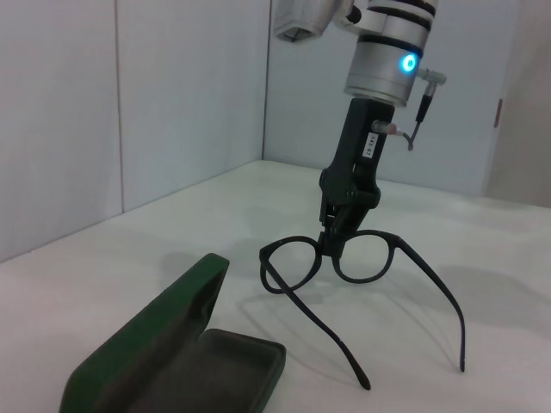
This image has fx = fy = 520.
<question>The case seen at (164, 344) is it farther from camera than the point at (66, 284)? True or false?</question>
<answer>false</answer>
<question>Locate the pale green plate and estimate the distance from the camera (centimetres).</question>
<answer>I don't see a pale green plate.</answer>
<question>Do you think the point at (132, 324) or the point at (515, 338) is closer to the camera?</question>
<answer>the point at (132, 324)</answer>
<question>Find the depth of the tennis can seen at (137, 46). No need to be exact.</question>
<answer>I don't see any tennis can in this image.</answer>
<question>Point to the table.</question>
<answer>(207, 228)</answer>
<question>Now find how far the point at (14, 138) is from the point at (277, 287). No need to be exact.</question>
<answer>28 centimeters</answer>
